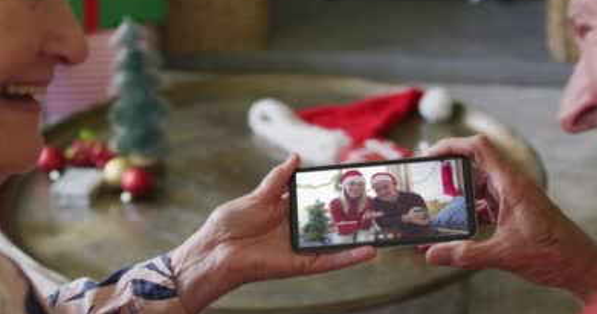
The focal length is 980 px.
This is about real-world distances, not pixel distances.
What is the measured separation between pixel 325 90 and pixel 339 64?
3.19 ft

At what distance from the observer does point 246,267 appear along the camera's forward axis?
1211 mm

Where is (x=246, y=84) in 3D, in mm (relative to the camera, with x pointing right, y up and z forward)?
(-127, 177, 2404)

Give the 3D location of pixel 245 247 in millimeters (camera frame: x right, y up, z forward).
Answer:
(-66, -113, 1220)

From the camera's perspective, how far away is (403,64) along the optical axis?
3.36 m

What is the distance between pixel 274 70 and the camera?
3.38 m

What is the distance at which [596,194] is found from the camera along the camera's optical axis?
2.54 meters

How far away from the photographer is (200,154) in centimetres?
208

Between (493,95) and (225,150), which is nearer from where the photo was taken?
(225,150)

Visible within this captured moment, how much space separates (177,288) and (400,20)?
260cm

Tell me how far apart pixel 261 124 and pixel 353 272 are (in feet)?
1.99

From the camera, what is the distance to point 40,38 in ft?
3.14

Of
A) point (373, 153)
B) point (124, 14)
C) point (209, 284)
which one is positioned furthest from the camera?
point (124, 14)

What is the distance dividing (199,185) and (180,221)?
16 centimetres

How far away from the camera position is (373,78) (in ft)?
11.1

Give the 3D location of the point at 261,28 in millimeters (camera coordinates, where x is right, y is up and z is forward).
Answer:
(-125, 441, 3361)

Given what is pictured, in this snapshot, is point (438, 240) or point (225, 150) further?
point (225, 150)

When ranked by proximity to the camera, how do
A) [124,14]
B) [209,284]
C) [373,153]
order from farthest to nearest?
[124,14]
[373,153]
[209,284]

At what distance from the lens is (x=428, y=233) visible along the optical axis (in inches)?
50.7

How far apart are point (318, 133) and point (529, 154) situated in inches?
17.1

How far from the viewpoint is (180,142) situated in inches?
84.6

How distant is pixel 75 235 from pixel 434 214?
2.42ft

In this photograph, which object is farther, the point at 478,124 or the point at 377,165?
the point at 478,124
